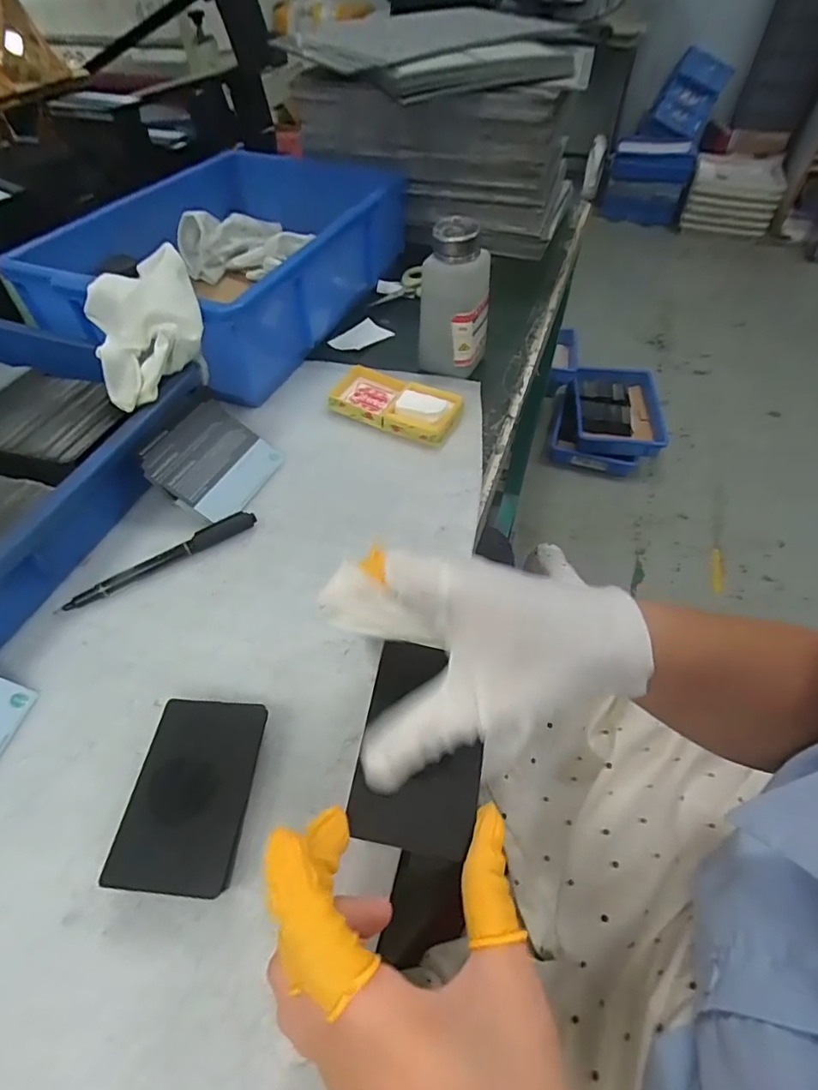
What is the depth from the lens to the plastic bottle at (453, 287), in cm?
47.9
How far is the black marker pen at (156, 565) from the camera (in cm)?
36.0
